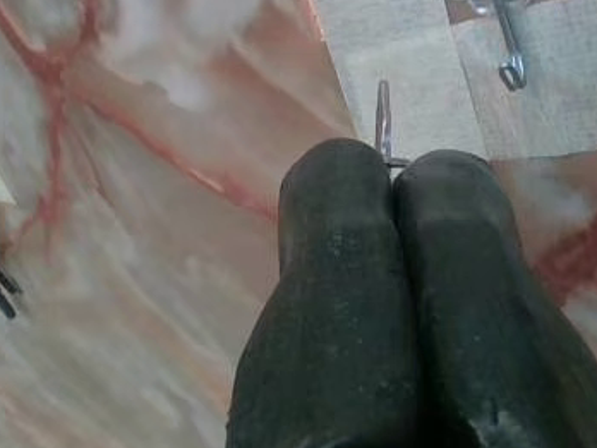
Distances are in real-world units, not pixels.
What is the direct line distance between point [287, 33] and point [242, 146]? Roughly 0.044 meters.
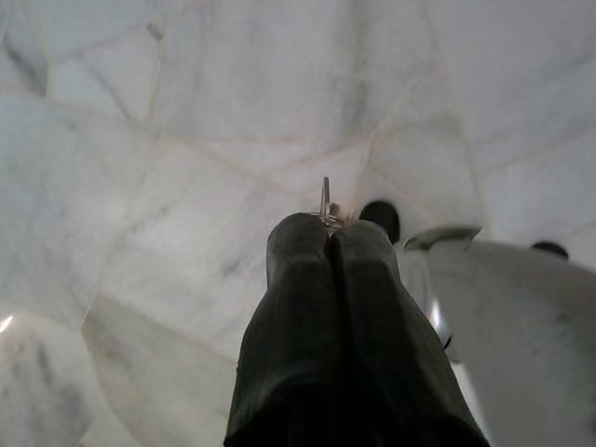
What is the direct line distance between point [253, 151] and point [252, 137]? Roughly 0.023 meters.
